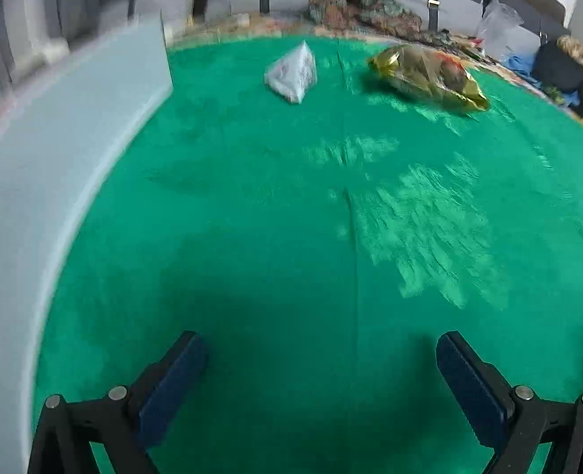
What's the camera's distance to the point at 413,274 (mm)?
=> Roughly 130 mm from the viewpoint.
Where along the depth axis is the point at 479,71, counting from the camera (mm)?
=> That's 343 mm.
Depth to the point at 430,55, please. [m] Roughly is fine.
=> Estimated at 0.20 m.
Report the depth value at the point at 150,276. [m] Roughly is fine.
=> 0.13 m, roughly.
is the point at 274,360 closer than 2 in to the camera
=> No
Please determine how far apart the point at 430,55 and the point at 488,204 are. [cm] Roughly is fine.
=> About 16 cm, straight-line.
